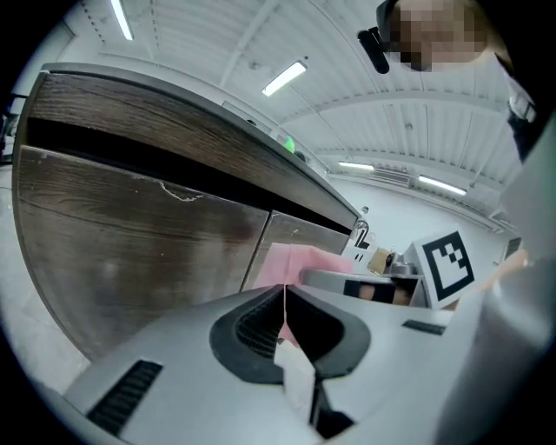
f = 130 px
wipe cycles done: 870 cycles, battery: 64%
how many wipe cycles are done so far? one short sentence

870 wipe cycles are done so far.

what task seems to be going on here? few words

Handling something pink with a gripper

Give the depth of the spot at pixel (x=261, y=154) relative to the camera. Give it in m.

0.16

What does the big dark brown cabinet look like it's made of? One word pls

Wood

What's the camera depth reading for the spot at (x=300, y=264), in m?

0.16

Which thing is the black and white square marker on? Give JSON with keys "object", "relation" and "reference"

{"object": "black and white square marker", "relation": "on", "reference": "white box-like object"}

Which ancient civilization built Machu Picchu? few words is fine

The Inca

